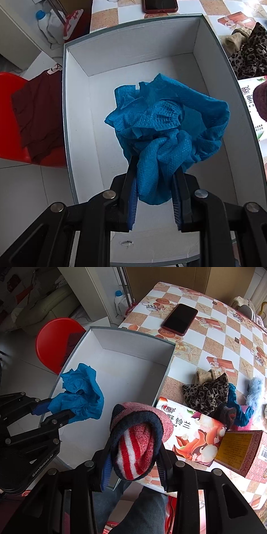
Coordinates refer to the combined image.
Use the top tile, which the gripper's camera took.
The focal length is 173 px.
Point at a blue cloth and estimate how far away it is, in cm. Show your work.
Position in the image: (166, 120)
Edge pixels: (123, 152), (227, 106)
Span in the image = √((227 - 123)² + (152 - 106)²) = 114 px
Actual span ≈ 7.8 cm
Depth = focal length × actual span / span in the image = 173 × 7.8 / 114 = 11.8 cm
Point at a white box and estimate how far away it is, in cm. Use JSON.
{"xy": [130, 36], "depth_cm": 22.8}
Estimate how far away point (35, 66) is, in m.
0.726
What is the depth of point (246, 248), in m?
0.047
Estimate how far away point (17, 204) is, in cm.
76.1
